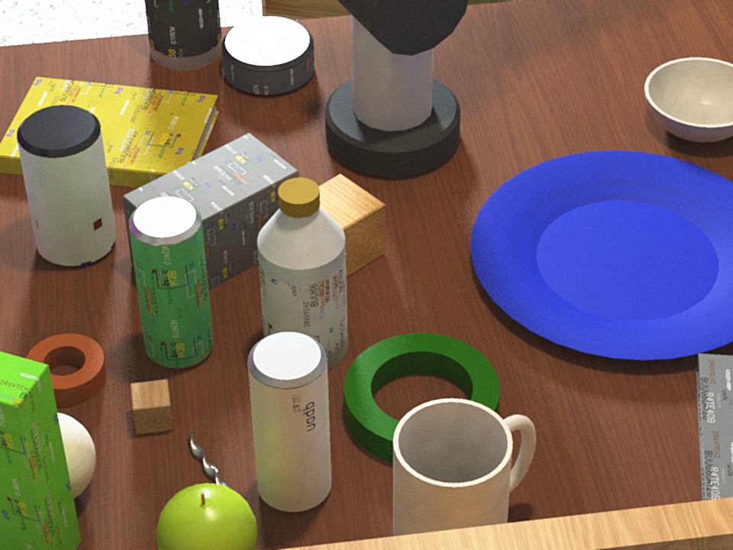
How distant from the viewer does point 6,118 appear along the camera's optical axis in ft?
5.264

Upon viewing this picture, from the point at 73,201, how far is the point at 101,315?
93 millimetres

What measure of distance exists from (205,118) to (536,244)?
323 millimetres

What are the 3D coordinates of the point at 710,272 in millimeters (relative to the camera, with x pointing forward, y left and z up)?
(1435, -278, 2)

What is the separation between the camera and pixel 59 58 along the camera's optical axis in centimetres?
167.3

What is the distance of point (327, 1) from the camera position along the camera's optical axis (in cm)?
259.2

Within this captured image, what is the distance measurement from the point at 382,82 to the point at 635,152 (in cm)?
23.0

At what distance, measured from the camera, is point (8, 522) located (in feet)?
3.889

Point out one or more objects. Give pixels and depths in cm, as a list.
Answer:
- can (268, 56): 161.1 cm
- mug (456, 457): 122.5 cm

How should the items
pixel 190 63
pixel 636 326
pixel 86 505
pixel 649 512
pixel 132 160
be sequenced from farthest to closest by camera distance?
pixel 190 63 > pixel 132 160 > pixel 636 326 > pixel 86 505 > pixel 649 512

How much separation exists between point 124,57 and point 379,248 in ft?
1.226

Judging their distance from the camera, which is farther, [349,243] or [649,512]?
[349,243]

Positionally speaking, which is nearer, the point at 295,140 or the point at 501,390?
the point at 501,390

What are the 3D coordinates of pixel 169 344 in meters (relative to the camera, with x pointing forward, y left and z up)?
(1.344, 0.150, -0.053)

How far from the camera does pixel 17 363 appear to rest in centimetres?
112.4

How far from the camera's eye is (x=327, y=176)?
1.538 meters

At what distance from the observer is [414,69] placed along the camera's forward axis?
58.72 inches

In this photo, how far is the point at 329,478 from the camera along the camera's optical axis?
1.258m
